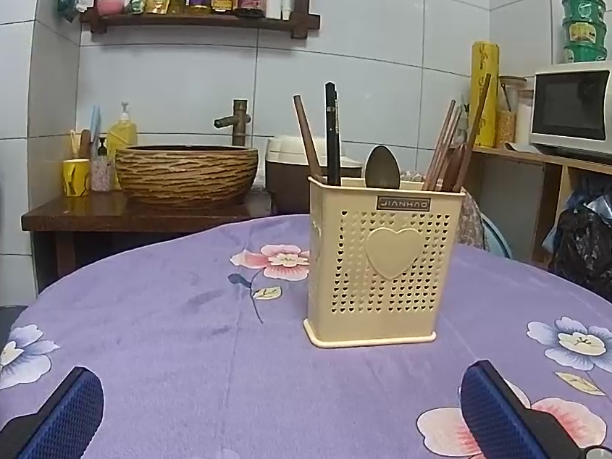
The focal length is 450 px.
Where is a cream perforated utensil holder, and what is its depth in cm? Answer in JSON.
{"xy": [379, 266], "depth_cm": 40.0}
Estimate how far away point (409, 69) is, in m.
1.46
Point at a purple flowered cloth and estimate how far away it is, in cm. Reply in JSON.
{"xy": [253, 444], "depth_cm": 27.5}
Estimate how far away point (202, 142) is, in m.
1.41
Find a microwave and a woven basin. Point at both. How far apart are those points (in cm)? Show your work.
Microwave: at (586, 107), depth ≈ 92.6 cm
Woven basin: at (185, 176), depth ≈ 100.2 cm
Offset across the image ≈ 103.5 cm
Depth offset = 100.2 − 92.6 = 7.6 cm
Straight-line distance = √(offset across the image² + depth offset²) = √(103.5² + 7.6²) = 103.8 cm
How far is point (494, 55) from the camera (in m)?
1.26
